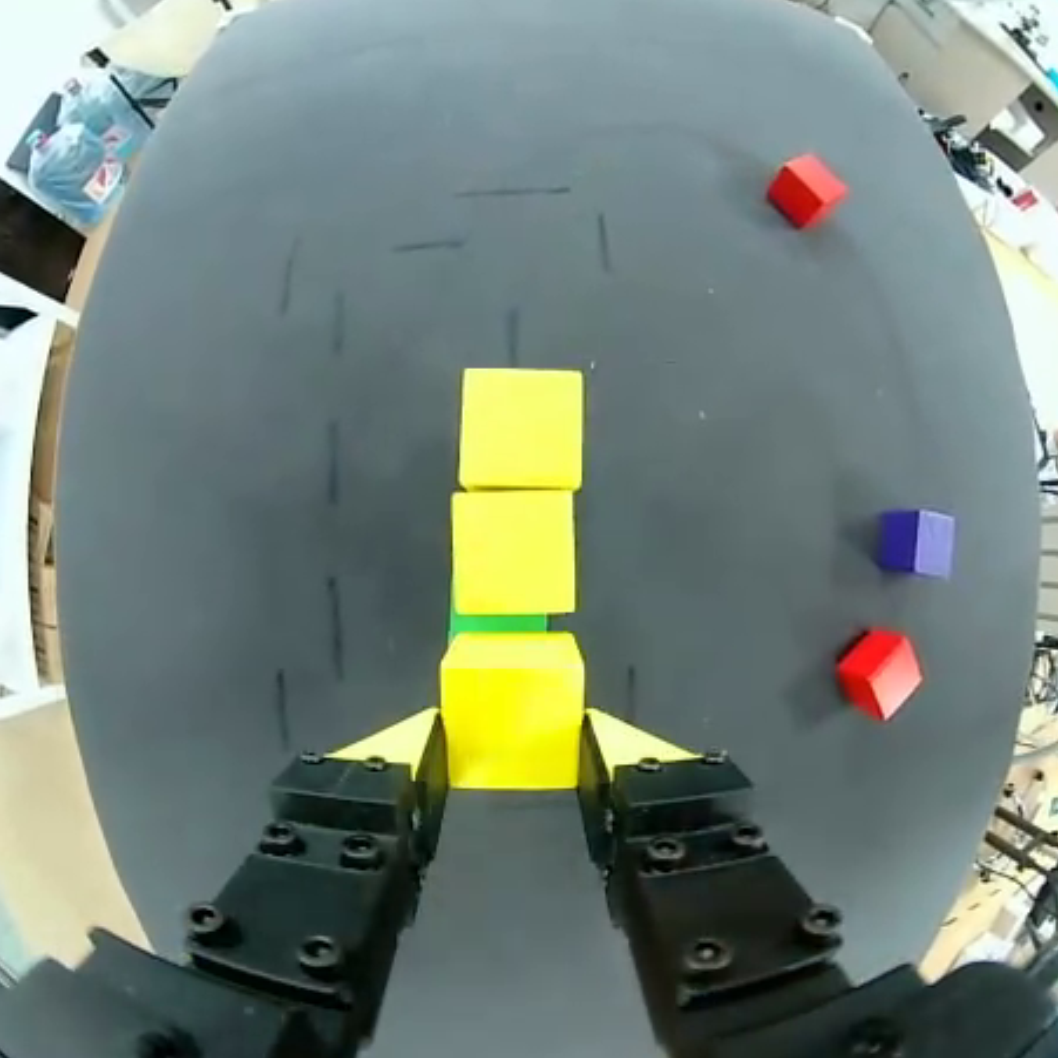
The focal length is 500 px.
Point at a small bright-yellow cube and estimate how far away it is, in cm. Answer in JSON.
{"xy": [512, 536], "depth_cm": 12.1}
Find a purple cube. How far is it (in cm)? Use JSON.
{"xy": [913, 536], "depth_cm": 17.5}
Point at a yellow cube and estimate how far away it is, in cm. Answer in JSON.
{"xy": [512, 683], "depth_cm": 10.6}
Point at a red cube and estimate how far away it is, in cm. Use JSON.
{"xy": [808, 191], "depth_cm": 18.1}
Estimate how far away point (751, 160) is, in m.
0.210
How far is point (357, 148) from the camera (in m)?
0.219
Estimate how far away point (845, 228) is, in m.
0.208
